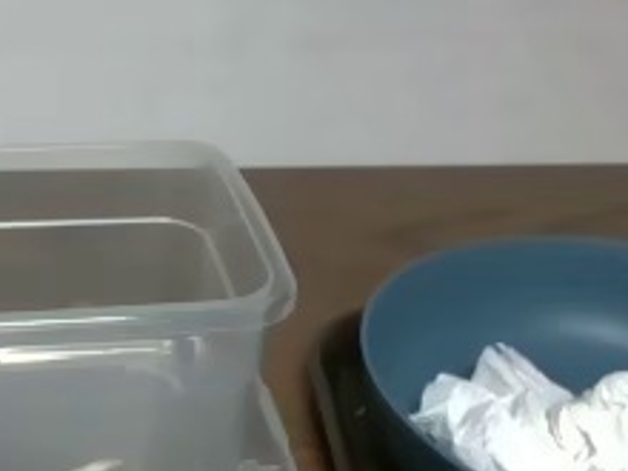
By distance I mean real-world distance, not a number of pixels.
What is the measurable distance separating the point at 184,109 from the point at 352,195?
0.12m

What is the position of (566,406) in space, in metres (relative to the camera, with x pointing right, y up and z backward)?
(0.090, -0.063, -0.362)

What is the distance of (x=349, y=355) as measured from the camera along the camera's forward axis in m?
0.43

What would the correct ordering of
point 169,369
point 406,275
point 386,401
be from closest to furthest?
1. point 169,369
2. point 386,401
3. point 406,275

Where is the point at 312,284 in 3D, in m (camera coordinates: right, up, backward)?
(-0.002, -0.025, -0.489)

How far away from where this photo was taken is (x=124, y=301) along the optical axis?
1.313ft

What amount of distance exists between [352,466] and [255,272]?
0.11m

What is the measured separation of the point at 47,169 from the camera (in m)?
0.37

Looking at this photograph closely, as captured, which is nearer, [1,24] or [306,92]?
[1,24]

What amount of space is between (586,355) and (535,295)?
0.03m

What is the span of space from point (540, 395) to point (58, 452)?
19.0 cm

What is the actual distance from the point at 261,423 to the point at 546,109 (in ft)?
1.21

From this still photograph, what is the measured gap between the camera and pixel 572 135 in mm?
675

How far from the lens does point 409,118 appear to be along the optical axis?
643 mm

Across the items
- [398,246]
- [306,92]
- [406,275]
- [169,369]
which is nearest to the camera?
[169,369]

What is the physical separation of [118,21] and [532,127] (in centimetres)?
28.4

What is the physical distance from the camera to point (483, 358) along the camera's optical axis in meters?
0.40

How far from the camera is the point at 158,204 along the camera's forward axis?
0.38 m

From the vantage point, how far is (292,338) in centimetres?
44.3

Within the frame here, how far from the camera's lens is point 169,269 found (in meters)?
0.39

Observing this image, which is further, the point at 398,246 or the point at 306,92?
the point at 306,92

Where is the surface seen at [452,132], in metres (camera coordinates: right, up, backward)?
(0.087, 0.067, -0.656)

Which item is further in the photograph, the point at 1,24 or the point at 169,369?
the point at 1,24
